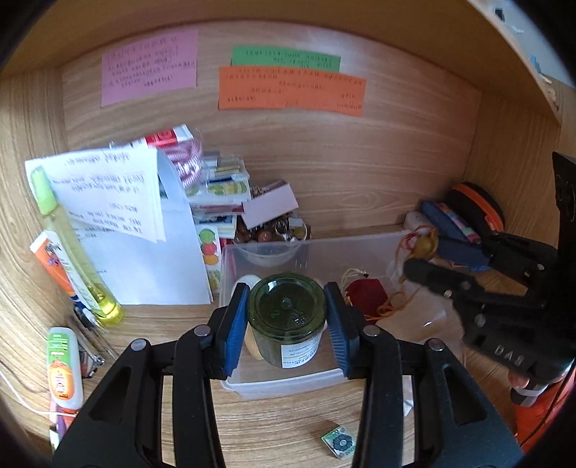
1. Range to point (x=387, y=130) in cm?
31.3 cm.
2. Say whether point (x=329, y=346) is located less than 50 cm from the camera that shot this. Reply YES or NO.
YES.
3. distance from camera to point (x=374, y=190) in cm?
38.1 cm.
4. How far away does point (x=207, y=248) sit from the point where this was shot in cm?
23.4 cm.
5. Tell me how far into the scene point (x=369, y=215) sits, measured from the camera. (Unit: cm)
41.3 cm.
